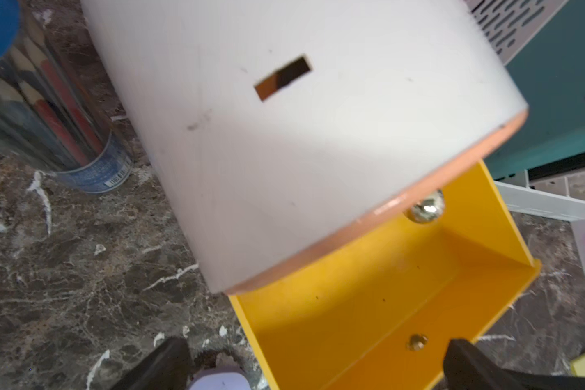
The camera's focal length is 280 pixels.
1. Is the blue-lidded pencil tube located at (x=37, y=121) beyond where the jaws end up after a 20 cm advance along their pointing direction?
no
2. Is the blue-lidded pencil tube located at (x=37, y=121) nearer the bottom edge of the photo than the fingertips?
no
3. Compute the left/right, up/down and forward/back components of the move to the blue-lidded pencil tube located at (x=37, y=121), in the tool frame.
left by 6.2 in, up by 2.1 in and forward by 3.7 in
